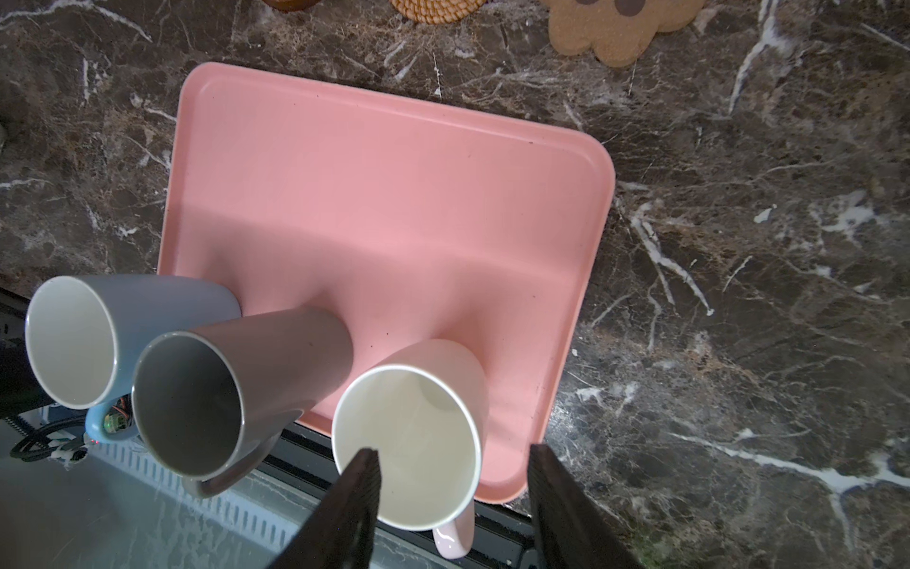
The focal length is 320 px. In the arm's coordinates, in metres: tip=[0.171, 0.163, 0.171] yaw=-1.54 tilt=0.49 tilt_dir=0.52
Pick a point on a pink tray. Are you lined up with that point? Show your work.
Pink tray: at (418, 216)
Spot straight below the gripper: (501, 342)
Gap right in the image ≈ -0.066 m
Gap up in the image ≈ 0.094 m
Image right, in the arm's axes = (cos(yaw), sin(yaw)) = (cos(-1.54), sin(-1.54)) = (0.031, -1.000)
Image up, in the arm's axes = (-sin(yaw), cos(yaw)) = (1.000, 0.031)
Move = gap right × image right + gap up × image up = -0.066 × (0.031, -1.000) + 0.094 × (1.000, 0.031) = (0.092, 0.069) m
Goal = tip + move = (0.171, 0.163) + (0.092, 0.069) = (0.263, 0.232) m
Length of the move = √(0.092² + 0.069²) = 0.115 m
Lined up (within 0.02 m)? 0.115 ≥ 0.02, so no
